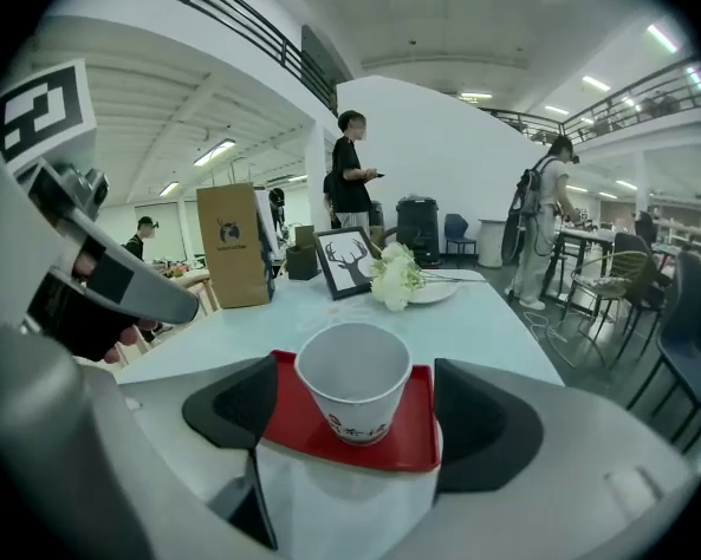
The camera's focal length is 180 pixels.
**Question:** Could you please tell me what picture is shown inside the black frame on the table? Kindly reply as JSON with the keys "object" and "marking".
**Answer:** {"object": "framed picture", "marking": "black deer head with antlers on a white background"}

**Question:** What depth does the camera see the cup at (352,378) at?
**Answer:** 12.0 cm.

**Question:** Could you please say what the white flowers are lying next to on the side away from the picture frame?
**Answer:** A white plate

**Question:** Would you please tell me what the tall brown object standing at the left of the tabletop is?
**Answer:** A brown paper bag

